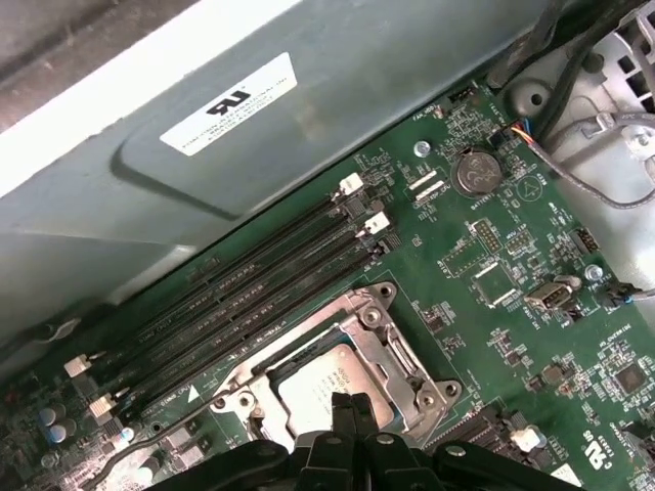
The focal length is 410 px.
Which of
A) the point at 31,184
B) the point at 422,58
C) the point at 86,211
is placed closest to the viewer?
the point at 31,184

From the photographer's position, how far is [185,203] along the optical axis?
0.120 metres

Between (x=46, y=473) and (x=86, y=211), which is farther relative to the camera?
(x=46, y=473)

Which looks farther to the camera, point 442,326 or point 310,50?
point 442,326

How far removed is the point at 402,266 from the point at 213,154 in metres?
0.115

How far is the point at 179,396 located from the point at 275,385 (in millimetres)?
47

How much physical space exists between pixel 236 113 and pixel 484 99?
149mm

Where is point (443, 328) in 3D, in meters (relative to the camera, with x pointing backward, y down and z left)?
(-0.190, 0.037, -0.054)

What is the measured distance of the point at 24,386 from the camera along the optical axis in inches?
7.45

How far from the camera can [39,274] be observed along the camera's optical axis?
113 mm

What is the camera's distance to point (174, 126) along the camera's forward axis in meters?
0.076

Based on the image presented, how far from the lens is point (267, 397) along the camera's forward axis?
0.181 metres

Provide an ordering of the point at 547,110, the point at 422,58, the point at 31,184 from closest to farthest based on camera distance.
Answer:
the point at 31,184 → the point at 422,58 → the point at 547,110

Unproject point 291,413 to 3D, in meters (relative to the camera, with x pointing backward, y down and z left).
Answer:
(-0.182, 0.074, 0.017)

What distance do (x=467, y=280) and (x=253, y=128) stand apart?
0.132 metres

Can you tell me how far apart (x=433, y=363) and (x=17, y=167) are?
180mm

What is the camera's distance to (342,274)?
0.610 ft

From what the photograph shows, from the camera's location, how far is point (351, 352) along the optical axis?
7.13 inches

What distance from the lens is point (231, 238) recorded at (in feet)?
0.626

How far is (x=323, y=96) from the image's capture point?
4.32 inches

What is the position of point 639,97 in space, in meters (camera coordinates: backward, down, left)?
(-0.198, -0.076, -0.154)

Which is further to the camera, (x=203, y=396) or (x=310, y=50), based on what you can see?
(x=203, y=396)

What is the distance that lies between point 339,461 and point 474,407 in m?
0.118
